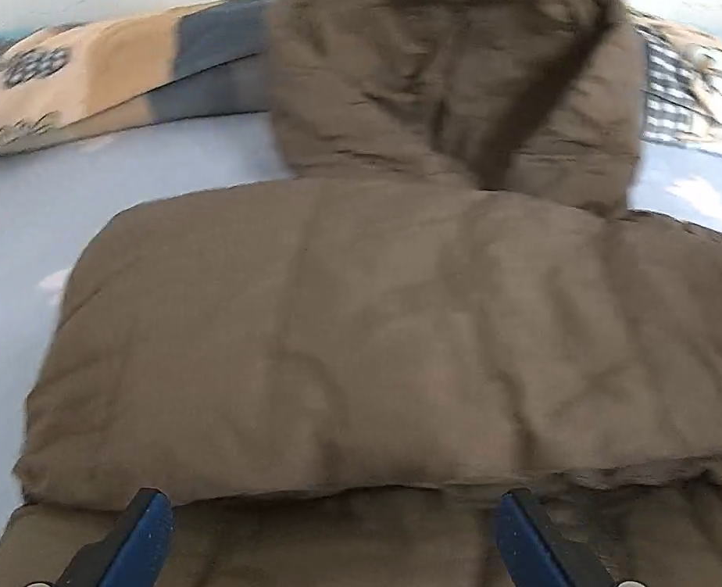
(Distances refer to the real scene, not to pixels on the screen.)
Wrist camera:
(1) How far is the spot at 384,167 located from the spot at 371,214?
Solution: Approx. 4.8 in.
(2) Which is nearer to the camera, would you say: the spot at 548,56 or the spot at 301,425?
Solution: The spot at 301,425.
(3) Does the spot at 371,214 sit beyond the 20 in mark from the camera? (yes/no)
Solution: No.
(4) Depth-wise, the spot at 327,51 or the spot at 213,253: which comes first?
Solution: The spot at 213,253.
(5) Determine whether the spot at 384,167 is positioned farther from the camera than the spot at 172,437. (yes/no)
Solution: Yes.
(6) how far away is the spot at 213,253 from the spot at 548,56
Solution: Approx. 12.1 in.
